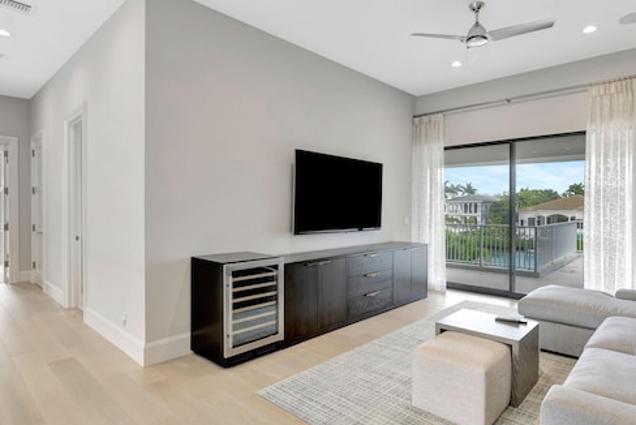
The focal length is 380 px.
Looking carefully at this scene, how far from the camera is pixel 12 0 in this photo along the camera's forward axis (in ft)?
11.4

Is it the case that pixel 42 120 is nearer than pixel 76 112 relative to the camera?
No

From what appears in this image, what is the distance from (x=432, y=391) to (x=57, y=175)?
5232mm

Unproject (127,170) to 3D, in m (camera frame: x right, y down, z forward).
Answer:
(-1.62, -0.36, 3.37)

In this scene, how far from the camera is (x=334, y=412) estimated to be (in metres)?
2.36

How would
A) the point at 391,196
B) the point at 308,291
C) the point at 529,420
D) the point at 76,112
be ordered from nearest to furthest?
1. the point at 529,420
2. the point at 308,291
3. the point at 76,112
4. the point at 391,196

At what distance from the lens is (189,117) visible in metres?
3.40

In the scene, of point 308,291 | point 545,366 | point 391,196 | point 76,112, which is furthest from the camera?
point 391,196

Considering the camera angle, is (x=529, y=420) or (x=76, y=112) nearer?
(x=529, y=420)

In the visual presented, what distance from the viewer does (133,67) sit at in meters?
3.30

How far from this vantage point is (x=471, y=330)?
8.15 ft

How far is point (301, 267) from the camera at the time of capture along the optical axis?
3.63 meters

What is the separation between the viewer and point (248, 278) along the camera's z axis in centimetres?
318

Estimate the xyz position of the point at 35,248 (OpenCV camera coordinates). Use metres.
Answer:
(-4.59, 0.59, 6.55)

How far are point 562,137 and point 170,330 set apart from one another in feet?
16.6

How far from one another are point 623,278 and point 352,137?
11.8 ft

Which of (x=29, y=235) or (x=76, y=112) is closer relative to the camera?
(x=76, y=112)

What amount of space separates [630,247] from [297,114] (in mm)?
4017

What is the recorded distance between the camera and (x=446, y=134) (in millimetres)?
5770

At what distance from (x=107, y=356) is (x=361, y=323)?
2.41 m

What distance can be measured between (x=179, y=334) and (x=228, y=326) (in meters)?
0.58

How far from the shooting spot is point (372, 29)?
12.6ft

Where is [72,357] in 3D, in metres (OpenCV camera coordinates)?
(-2.05, 1.23, 3.34)
